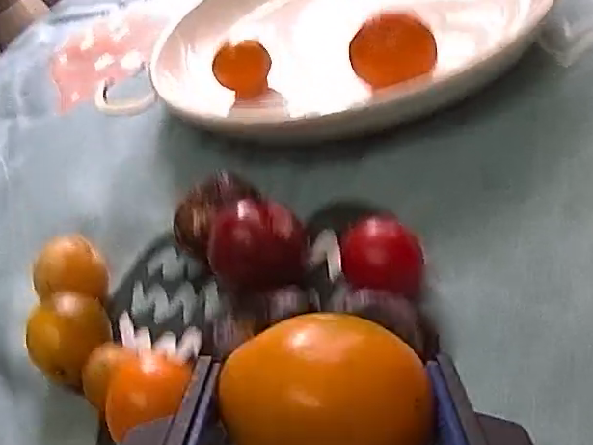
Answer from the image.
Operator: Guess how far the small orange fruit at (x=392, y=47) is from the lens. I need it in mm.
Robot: 280 mm.
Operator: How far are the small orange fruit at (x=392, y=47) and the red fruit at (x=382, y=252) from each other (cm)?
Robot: 11.9 cm.
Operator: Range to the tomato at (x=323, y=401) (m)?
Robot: 0.098 m.
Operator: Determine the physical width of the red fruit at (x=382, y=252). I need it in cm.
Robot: 3.2 cm.
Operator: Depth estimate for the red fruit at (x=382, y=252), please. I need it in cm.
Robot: 21.0 cm.
